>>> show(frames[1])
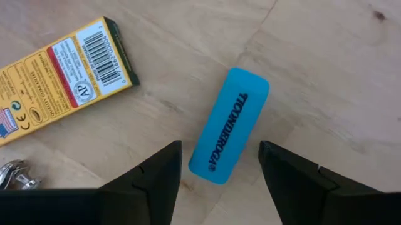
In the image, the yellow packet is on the left.
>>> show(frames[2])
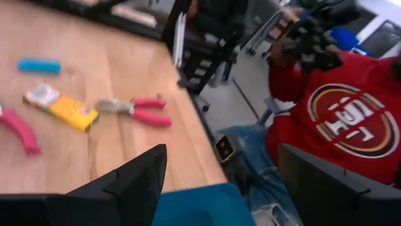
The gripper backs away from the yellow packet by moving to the right.
